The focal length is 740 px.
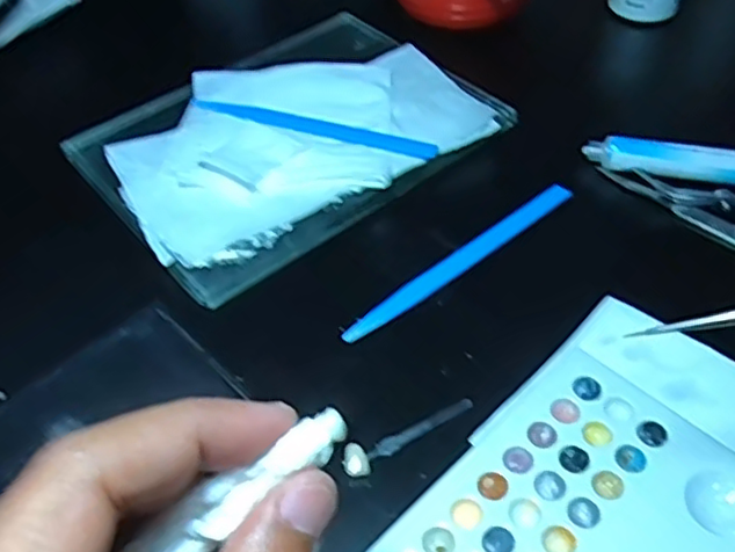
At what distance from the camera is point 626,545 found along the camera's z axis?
23.9cm

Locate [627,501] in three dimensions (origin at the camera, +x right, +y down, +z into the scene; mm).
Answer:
(88, 76, 248)

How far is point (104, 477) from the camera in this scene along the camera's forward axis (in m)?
0.129

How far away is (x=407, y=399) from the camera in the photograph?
291 millimetres

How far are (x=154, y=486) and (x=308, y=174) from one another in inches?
9.59

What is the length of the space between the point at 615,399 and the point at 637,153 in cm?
14.5

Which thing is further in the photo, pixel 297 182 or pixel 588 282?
pixel 297 182

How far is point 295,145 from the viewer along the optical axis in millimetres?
372

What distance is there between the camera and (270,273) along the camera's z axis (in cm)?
34.1

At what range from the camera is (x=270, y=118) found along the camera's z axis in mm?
392

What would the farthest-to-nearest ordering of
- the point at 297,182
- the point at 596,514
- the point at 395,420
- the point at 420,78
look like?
the point at 420,78 → the point at 297,182 → the point at 395,420 → the point at 596,514

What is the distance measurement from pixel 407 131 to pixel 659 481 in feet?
0.698

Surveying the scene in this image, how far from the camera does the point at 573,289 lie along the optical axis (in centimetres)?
32.3

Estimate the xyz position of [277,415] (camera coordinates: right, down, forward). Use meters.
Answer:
(-0.019, 0.030, 0.156)

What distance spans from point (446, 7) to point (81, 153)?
9.08 inches

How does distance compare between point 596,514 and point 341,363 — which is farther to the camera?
point 341,363

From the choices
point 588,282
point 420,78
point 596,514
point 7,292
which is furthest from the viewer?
point 7,292

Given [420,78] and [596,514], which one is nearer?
[596,514]

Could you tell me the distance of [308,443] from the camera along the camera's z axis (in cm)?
15.9

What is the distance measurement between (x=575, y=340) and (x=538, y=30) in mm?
325

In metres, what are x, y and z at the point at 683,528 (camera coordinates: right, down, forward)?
(0.103, 0.082, 0.241)

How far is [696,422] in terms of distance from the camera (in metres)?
0.268

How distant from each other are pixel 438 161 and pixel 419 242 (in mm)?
48
